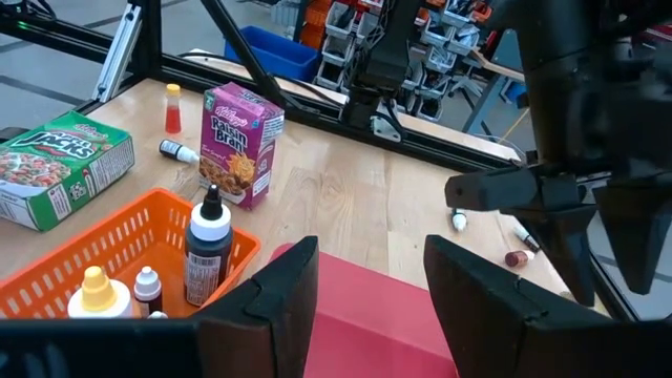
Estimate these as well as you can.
- For someone standing behind the camera and looking the same way, is the black nozzle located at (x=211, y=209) to their right or left?
= left
- If this image were displayed mirrored, would the black nozzle show up on the right or left half?
= right
